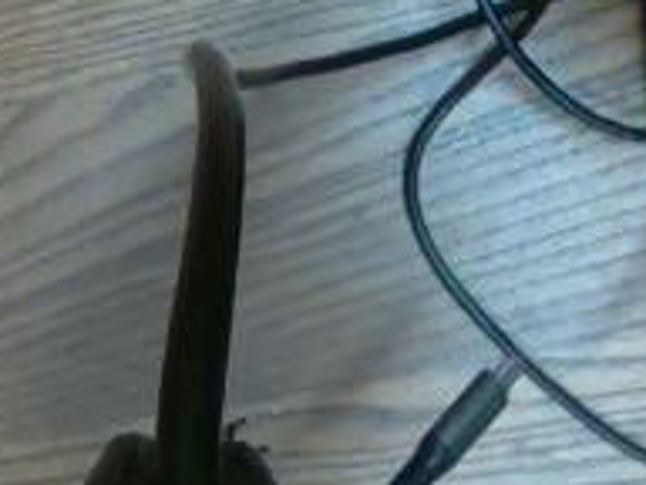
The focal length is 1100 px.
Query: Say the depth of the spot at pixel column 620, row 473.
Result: Approx. 39.4 cm.
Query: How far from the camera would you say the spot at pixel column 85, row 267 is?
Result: Approx. 39.3 cm.
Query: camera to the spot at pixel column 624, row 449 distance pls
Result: Approx. 39.2 cm.
